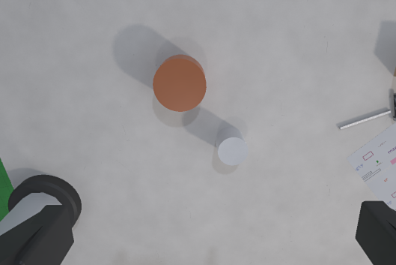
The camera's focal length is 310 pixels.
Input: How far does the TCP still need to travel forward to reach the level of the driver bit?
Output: 0.29 meters
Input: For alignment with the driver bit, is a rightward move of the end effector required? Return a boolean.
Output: true
